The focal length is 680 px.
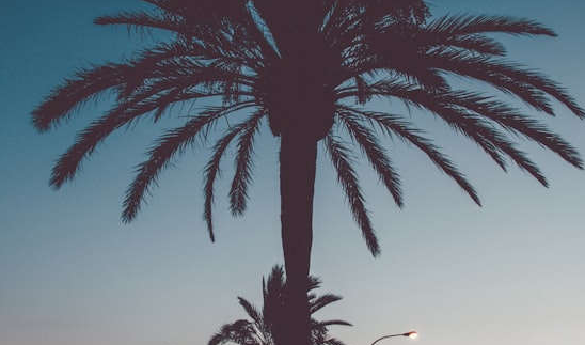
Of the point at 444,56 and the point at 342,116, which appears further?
the point at 342,116

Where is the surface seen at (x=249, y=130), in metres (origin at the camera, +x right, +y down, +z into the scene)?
(-0.96, -0.93, 15.06)

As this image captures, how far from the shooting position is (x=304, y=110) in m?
11.1

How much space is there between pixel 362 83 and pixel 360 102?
1.54ft

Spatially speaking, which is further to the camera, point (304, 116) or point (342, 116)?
point (342, 116)

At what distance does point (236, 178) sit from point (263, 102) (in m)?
4.49

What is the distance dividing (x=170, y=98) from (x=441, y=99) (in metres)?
5.03

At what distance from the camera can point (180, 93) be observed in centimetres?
1290

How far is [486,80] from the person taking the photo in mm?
11764

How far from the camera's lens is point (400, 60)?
10.9 m

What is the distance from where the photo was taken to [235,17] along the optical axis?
37.9 ft

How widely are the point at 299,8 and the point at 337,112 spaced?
293cm

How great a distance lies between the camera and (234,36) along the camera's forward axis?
468 inches

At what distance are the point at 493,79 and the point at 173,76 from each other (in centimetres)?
563

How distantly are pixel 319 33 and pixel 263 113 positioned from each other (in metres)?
2.90

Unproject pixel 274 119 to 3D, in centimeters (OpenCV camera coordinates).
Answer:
(-30, -92, 1170)

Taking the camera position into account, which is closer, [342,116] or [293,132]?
[293,132]

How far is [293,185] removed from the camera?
11.2 m

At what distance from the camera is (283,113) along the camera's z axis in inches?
448

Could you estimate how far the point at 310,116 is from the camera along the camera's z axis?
11.2 metres

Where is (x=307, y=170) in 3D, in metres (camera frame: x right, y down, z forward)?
(0.26, -0.04, 11.24)
